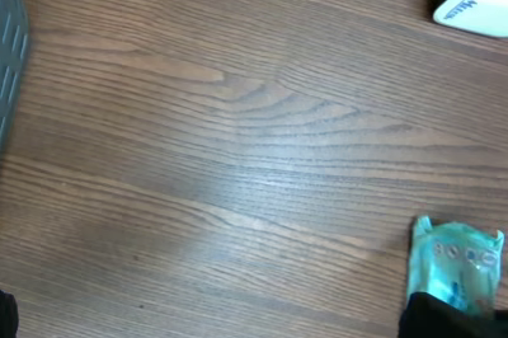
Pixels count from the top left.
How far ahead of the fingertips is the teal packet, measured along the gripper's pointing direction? 22.8 centimetres.
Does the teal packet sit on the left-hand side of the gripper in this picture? No.
